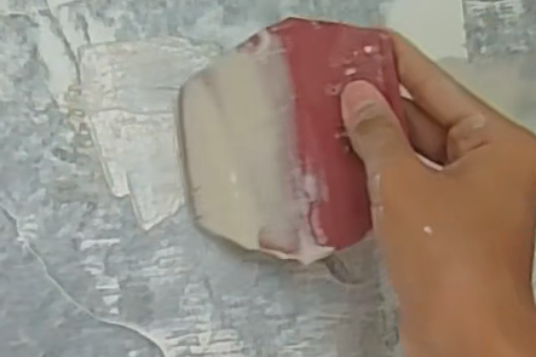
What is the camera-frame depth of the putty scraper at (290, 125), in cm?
30.7
